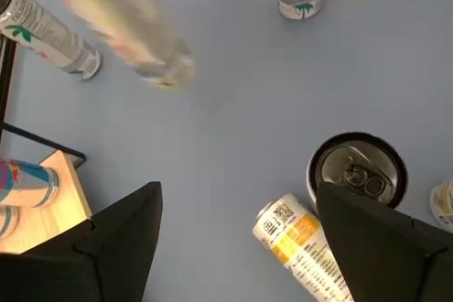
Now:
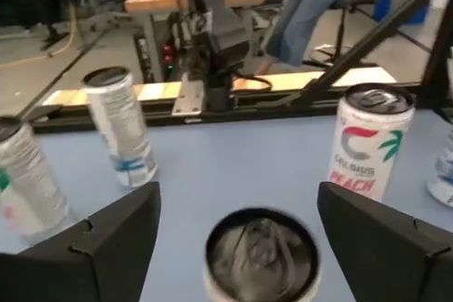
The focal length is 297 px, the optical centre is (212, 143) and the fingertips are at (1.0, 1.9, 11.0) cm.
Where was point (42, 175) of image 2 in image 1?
[49, 22]
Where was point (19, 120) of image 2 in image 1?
out of view
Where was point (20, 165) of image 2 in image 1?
[30, 20]
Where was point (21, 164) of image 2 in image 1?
[31, 19]
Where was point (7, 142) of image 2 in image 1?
[12, 4]
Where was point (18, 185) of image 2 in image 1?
[38, 35]
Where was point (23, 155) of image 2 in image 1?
[28, 11]
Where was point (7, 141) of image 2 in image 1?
[11, 3]
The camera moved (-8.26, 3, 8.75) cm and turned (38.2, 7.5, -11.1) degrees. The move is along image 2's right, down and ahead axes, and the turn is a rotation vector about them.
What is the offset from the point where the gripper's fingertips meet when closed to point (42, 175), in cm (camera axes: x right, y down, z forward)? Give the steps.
Match in image 1: (49, 22)
Lens distortion: small
With the camera's turn undone = (49, 22) rotated by (-38.2, -7.5, 11.1) degrees = (16, 192)
Shift in x = 16 - 42 = -26 px
Pixels from centre = 16 - 212 = -196 px
Depth = (focal length · move right - pixels from centre · move ahead) / shift = (297 · (-8.26) - (-196) · 8.75) / (-26) = (-2453.22 - (-1715)) / (-26) = -738.22 / (-26) = 28.4 cm
Right of the camera = (x - centre x) · depth / focal length = (42 - 212) · 28.4 / 297 = -16.3 cm
Down from the camera = (y - centre y) · depth / focal length = (175 - 143) · 28.4 / 297 = 3.1 cm
Offset = (right, down, depth) - fingertips = (-16.3, 3.1, 28.4) - (1.0, 1.9, 11.0) = (-17.3, 1.2, 17.4) cm
Between the fingers? no
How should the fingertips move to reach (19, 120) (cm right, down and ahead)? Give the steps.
Match in image 1: out of view, so can't triangulate
Depth by eye ≈ 27.3 cm
Right of the camera ≈ -17.9 cm
Down from the camera ≈ -2.2 cm
Offset = (right, down, depth) - fingertips = (-17.9, -2.2, 27.3) - (1.0, 1.9, 11.0) = (-18.9, -4.1, 16.3) cm
Between the fingers? no
